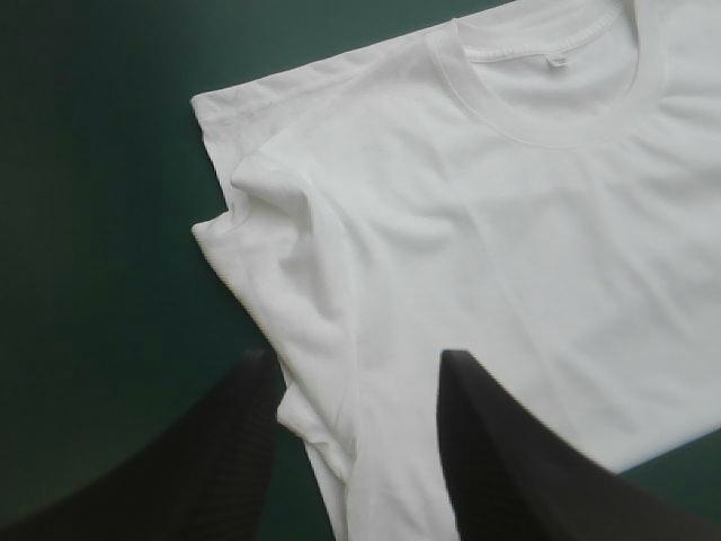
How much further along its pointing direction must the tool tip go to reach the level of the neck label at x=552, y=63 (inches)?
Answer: 12.9 in
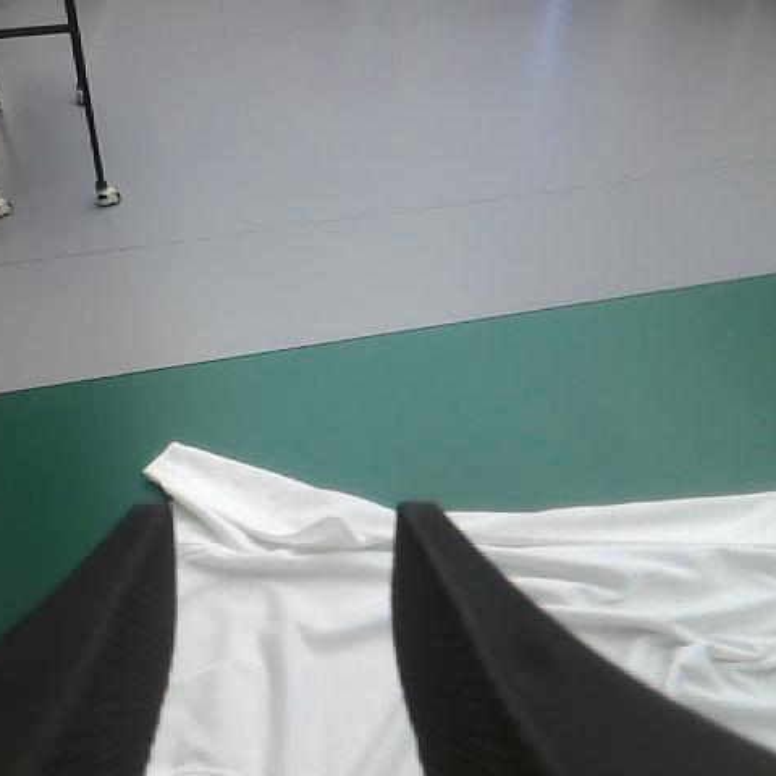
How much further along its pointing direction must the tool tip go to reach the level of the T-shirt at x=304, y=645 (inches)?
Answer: 12.1 in
